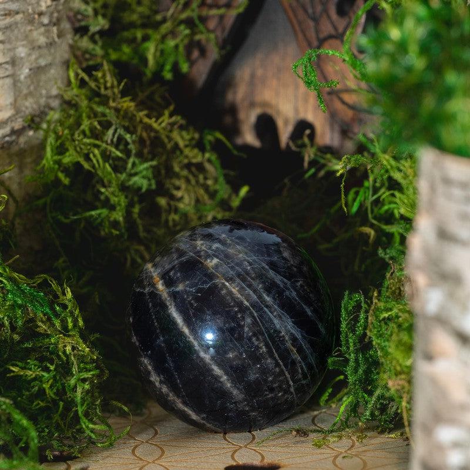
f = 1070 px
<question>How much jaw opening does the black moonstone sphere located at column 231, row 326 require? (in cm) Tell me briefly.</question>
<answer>The real width of the black moonstone sphere located at column 231, row 326 is roughly 6.0cm.</answer>
